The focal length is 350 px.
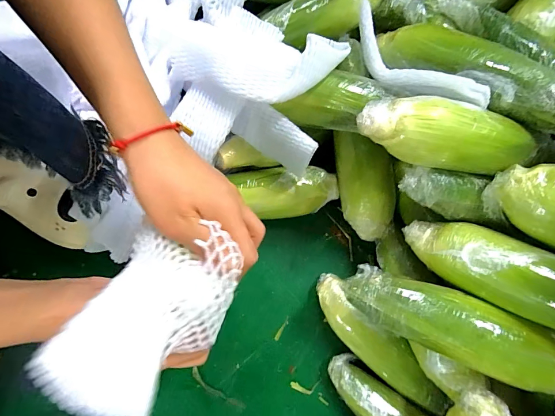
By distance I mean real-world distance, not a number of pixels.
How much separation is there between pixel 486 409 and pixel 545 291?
0.119 meters

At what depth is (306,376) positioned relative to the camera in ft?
1.431

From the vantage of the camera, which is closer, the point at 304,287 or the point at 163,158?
the point at 163,158

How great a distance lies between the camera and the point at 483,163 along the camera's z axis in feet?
1.038

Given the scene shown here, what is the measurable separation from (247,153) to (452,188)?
233 mm

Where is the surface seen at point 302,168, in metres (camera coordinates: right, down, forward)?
(0.027, -0.043, 0.373)

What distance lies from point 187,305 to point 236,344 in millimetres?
246

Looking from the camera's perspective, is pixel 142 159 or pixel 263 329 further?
pixel 263 329

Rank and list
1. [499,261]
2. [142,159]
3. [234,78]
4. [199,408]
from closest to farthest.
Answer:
[142,159]
[499,261]
[234,78]
[199,408]

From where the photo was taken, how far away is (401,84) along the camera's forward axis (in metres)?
0.330

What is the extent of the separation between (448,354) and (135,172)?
12.26 inches

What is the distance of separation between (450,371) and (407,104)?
0.267m

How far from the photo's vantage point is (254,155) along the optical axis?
430mm

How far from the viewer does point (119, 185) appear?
295 millimetres

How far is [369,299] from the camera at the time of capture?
33.2 cm

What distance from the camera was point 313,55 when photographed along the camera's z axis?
321mm

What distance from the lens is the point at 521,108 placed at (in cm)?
31.1

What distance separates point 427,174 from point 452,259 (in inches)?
3.28

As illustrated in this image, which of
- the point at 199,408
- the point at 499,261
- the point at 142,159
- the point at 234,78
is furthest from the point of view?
the point at 199,408

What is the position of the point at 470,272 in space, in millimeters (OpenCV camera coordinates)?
(178, 59, 318)

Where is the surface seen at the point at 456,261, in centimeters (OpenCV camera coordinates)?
(16.8, 5.1, 32.3)

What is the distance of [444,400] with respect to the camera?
1.256ft

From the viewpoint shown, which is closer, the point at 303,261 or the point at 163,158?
the point at 163,158
